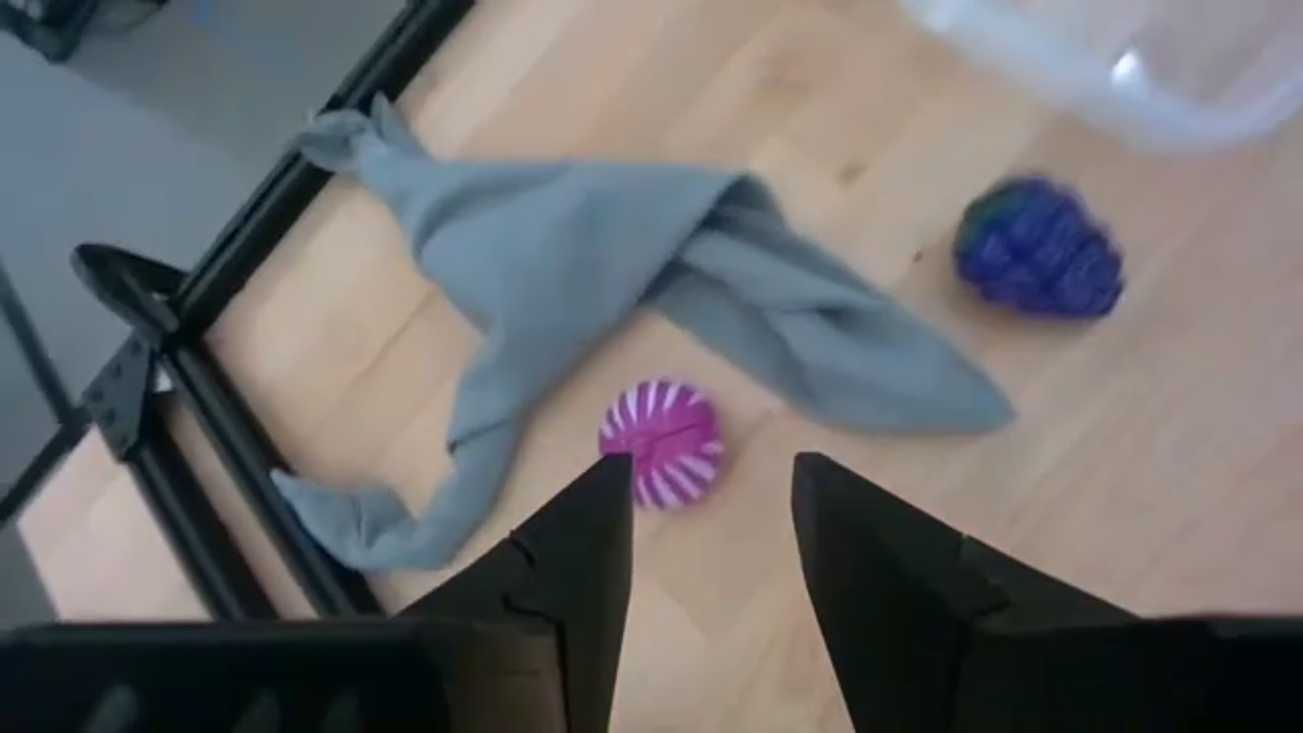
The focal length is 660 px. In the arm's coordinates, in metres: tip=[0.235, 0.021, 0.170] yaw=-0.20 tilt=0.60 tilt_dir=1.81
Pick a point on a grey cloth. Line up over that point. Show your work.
Grey cloth: at (562, 243)
Going straight down, the gripper lands at: (803, 493)
Gap right in the picture ≈ -0.098 m
Gap up in the picture ≈ 0.110 m
Picture right, in the arm's axes = (cos(yaw), sin(yaw)) = (cos(-0.20), sin(-0.20)) = (0.980, -0.199)
Picture up, in the arm's axes = (-sin(yaw), cos(yaw)) = (0.199, 0.980)
Move = gap right × picture right + gap up × picture up = -0.098 × (0.980, -0.199) + 0.110 × (0.199, 0.980) = (-0.074, 0.127) m
Target = tip + move = (0.235, 0.021) + (-0.074, 0.127) = (0.161, 0.148) m
Length of the move = √((-0.074)² + 0.127²) = 0.147 m
Lined up to begin with (within 0.02 m)? 0.147 ≥ 0.02, so no
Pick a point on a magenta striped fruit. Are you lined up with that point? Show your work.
Magenta striped fruit: at (662, 420)
Going straight down, the gripper lands at: (803, 493)
Gap right in the picture ≈ -0.052 m
Gap up in the picture ≈ 0.029 m
Picture right, in the arm's axes = (cos(yaw), sin(yaw)) = (cos(-0.20), sin(-0.20)) = (0.980, -0.199)
Picture up, in the arm's axes = (-sin(yaw), cos(yaw)) = (0.199, 0.980)
Move = gap right × picture right + gap up × picture up = -0.052 × (0.980, -0.199) + 0.029 × (0.199, 0.980) = (-0.045, 0.039) m
Target = tip + move = (0.235, 0.021) + (-0.045, 0.039) = (0.190, 0.060) m
Length of the move = √((-0.045)² + 0.039²) = 0.060 m
Lined up (within 0.02 m)? 0.060 ≥ 0.02, so no
